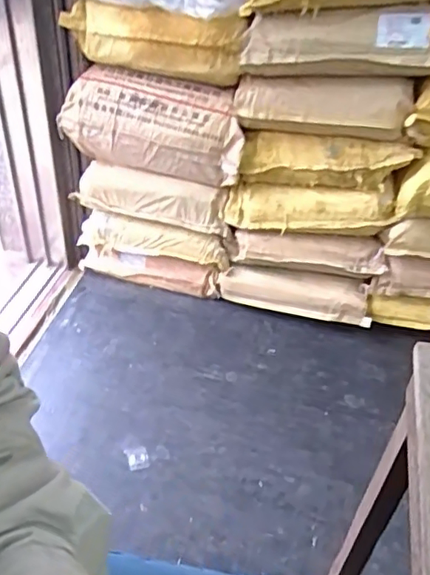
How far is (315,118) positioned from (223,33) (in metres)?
0.27

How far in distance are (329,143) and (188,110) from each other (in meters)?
0.34

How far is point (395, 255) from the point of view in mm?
1415

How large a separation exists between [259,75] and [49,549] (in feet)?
3.94

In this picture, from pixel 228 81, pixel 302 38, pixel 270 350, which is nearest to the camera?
pixel 302 38

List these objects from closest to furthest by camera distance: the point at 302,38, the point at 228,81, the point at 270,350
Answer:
the point at 302,38
the point at 228,81
the point at 270,350

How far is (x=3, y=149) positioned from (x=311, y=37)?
827 mm

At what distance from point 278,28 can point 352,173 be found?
0.37m

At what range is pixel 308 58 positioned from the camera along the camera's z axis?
1.21 m

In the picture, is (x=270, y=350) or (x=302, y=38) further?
(x=270, y=350)

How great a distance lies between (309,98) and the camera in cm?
129.3

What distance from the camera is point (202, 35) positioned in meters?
1.21

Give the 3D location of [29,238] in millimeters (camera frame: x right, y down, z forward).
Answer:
(-555, -144, 1624)

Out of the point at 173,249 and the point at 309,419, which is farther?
the point at 173,249

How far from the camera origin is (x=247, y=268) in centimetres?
153.0

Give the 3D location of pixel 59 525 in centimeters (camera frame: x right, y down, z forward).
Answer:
(-7.8, 11.8, 26.5)

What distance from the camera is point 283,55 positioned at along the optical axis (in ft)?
3.99

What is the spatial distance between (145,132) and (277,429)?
0.77 metres

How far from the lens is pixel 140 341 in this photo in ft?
4.88

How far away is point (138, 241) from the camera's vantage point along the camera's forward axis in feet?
4.91

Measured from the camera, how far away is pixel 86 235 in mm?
1553

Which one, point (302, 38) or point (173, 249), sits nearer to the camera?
point (302, 38)

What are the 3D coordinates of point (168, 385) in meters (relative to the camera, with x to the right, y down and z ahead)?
(-0.116, 0.244, 1.365)
